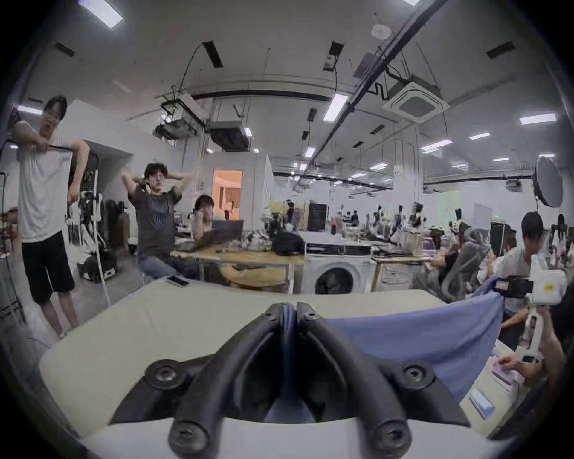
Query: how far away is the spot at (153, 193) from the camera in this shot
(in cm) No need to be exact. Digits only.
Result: 119
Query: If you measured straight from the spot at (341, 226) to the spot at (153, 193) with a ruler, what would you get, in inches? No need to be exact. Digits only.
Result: 70
